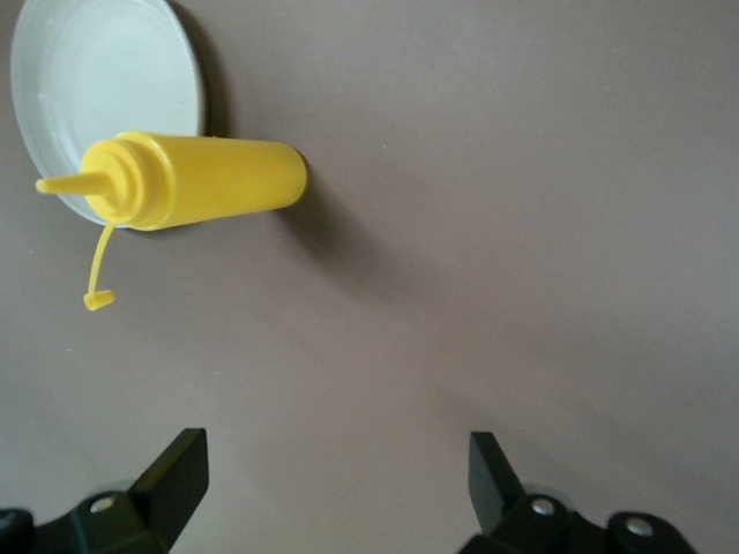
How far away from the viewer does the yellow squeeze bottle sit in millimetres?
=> approximately 200 mm
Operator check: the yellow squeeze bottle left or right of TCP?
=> left
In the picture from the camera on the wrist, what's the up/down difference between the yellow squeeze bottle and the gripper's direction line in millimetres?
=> up by 99 mm
